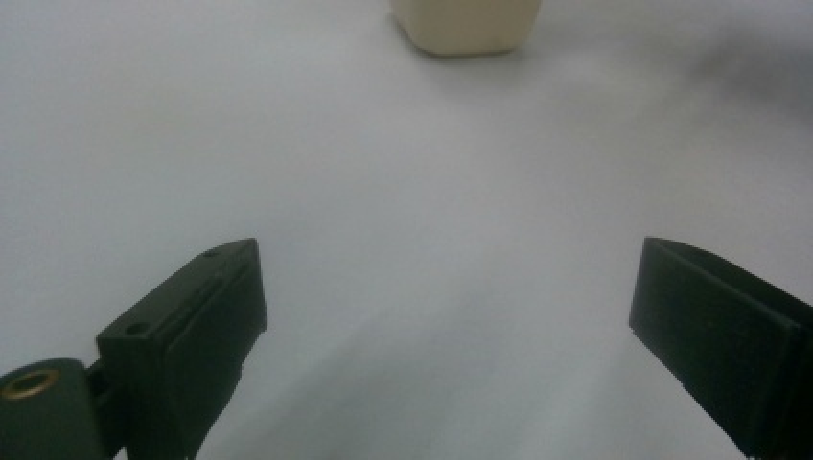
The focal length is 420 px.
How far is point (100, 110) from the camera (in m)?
0.197
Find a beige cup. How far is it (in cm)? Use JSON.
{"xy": [464, 25], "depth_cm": 23.8}
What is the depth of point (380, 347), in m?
0.138
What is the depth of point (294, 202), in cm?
17.4
